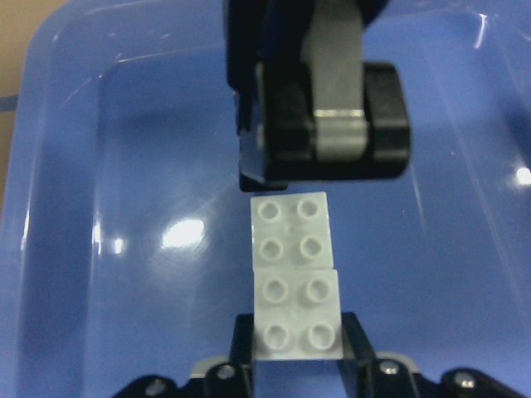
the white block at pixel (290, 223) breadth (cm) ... 3.0
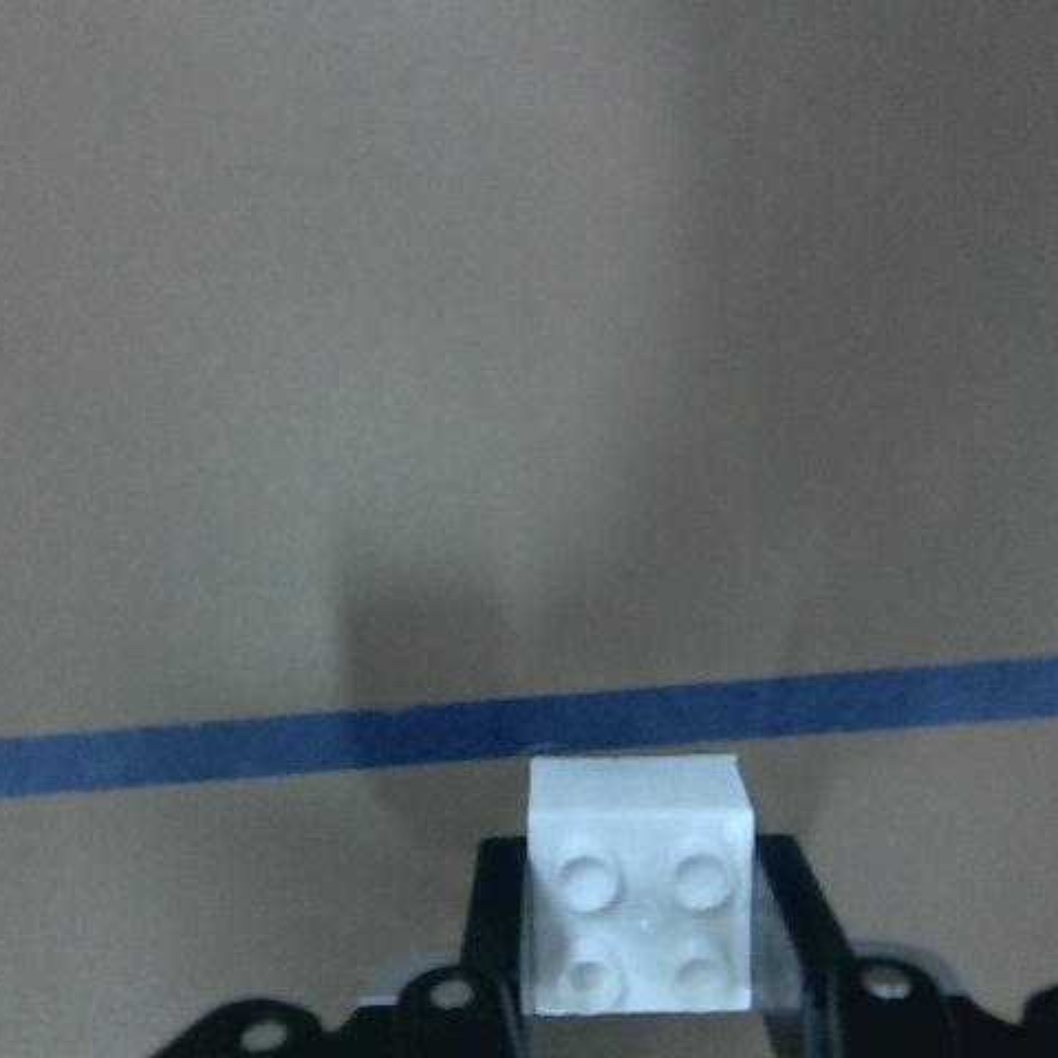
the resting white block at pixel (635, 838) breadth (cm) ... 3.0
